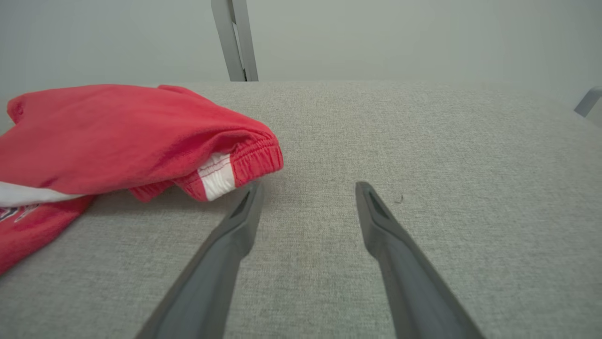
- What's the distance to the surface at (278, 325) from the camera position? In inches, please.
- ~4.3 inches
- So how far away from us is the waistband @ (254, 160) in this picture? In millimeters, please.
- ~127 millimeters
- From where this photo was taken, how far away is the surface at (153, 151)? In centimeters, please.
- ~12.0 centimeters
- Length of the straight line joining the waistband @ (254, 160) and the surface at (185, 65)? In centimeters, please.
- ~59.8 centimeters
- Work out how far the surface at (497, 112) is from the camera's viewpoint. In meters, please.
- ~0.245 meters
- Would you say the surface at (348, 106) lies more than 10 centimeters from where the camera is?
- yes
